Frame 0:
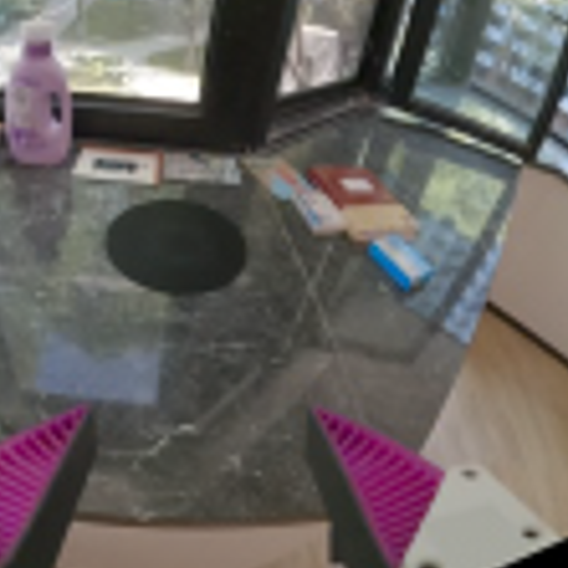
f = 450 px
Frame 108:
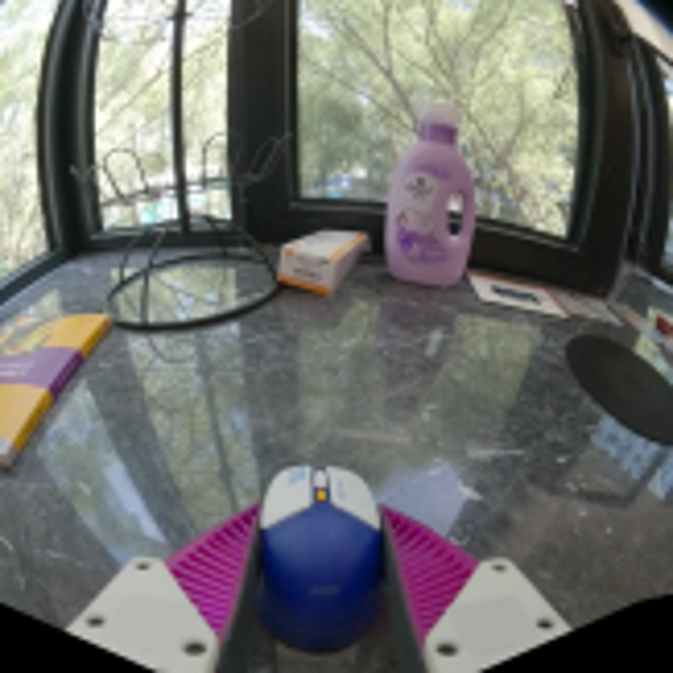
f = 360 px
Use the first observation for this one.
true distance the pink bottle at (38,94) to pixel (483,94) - 1410 millimeters
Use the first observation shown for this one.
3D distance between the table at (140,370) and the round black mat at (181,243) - 245 millimeters
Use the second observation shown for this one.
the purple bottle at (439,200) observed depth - 455 millimeters
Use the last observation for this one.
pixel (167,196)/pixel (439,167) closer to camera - pixel (439,167)
